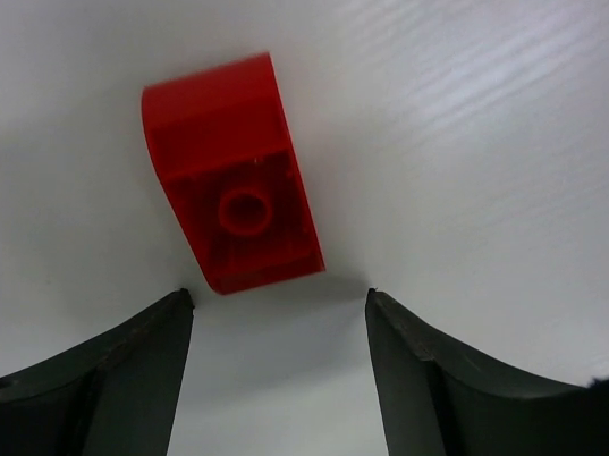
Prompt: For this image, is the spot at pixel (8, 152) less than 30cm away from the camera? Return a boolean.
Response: True

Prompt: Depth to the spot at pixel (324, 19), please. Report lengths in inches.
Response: I'd say 4.2in.

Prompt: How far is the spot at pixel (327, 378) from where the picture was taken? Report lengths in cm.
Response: Approximately 17.7cm.

